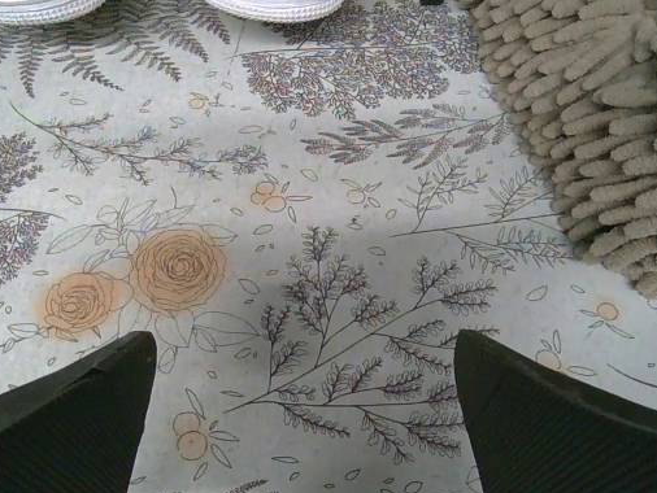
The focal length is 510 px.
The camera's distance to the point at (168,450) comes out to 17.0 centimeters.
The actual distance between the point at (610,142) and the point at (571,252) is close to 4.9 centimeters.
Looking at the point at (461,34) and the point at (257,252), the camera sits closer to the point at (257,252).
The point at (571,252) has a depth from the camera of 22.7 centimeters.
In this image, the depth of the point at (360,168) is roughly 24.2 centimeters.
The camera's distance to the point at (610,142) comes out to 20.5 centimeters.
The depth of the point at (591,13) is 22.2 centimeters.
